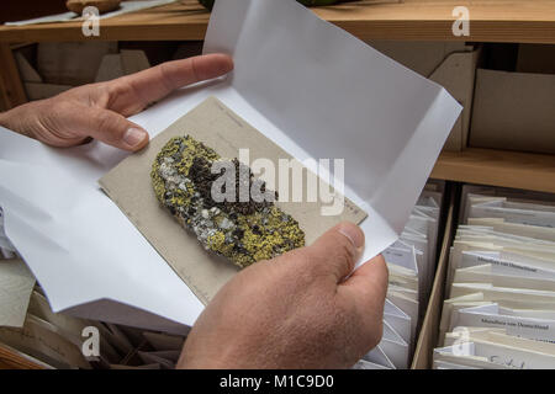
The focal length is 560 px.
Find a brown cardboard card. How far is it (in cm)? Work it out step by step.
Location: (162, 221)
Endpoints: (107, 193), (357, 206)
Size in pixels = sqrt((357 - 107)^2 + (206 - 193)^2) = 250 px
Actual size ≈ 15.7 cm
Depth = focal length * actual size / size in pixels = 560 * 15.7 / 250 = 35.2 cm
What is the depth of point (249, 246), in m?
0.331
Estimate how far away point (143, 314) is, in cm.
29.5
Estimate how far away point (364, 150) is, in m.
0.348
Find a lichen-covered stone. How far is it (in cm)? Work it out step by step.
Location: (220, 217)
Endpoints: (157, 158), (283, 253)
Size in pixels = sqrt((283 - 157)^2 + (253 - 158)^2) = 158 px
Actual size ≈ 9.7 cm
Depth = focal length * actual size / size in pixels = 560 * 9.7 / 158 = 34.4 cm
